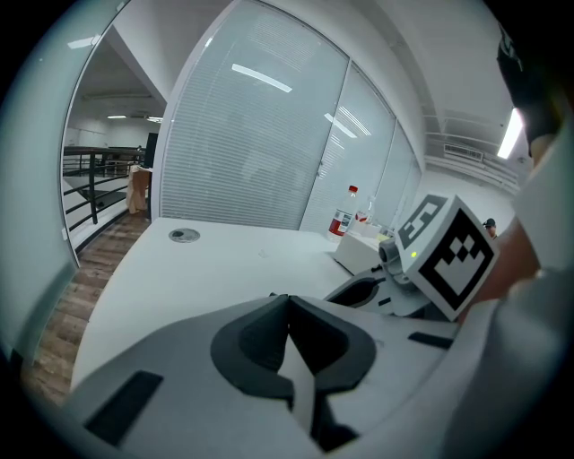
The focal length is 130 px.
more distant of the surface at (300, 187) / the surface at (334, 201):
The surface at (334, 201)
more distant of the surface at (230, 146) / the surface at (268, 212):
The surface at (268, 212)
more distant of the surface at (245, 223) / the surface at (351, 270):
The surface at (245, 223)
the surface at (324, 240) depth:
0.51 m
